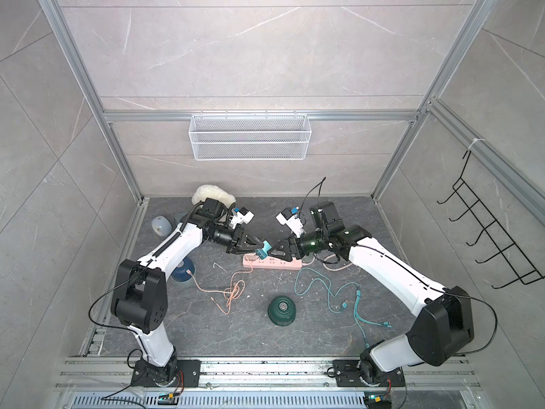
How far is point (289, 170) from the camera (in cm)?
115.9
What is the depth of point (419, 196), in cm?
99.1
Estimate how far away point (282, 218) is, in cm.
72.9
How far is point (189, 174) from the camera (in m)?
1.168
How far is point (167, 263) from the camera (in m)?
0.517
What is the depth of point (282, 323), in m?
0.774
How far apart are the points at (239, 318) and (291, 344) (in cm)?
18.9
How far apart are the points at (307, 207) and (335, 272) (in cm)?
34.7
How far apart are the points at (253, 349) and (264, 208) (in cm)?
61.3
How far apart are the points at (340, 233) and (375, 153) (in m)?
0.674
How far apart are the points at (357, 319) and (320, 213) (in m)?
0.456
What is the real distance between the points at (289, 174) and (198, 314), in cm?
72.5
